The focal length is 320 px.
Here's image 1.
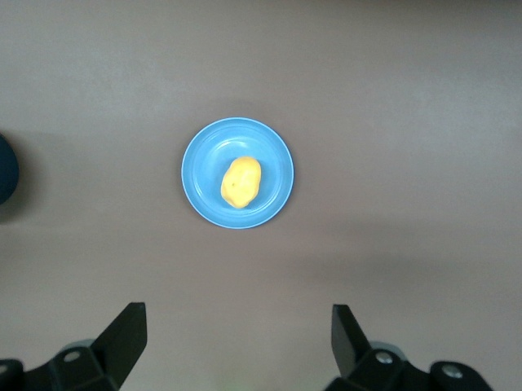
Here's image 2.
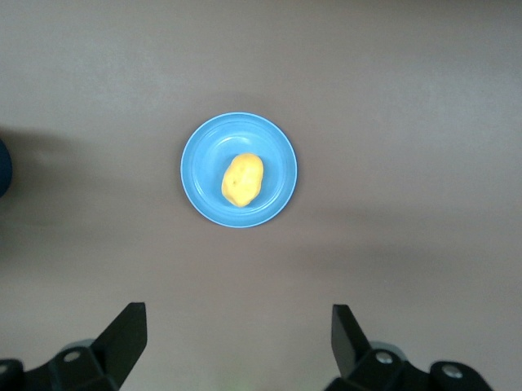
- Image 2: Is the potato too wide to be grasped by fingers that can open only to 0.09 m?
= No
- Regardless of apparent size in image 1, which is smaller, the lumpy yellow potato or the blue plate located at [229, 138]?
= lumpy yellow potato
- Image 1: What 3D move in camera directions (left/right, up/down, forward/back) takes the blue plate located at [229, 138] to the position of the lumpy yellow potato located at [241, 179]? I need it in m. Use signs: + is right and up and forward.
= (0.024, -0.075, -0.031)
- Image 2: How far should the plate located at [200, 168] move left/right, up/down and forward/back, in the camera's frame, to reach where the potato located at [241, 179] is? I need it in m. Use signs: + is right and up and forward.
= (0.074, -0.022, -0.037)
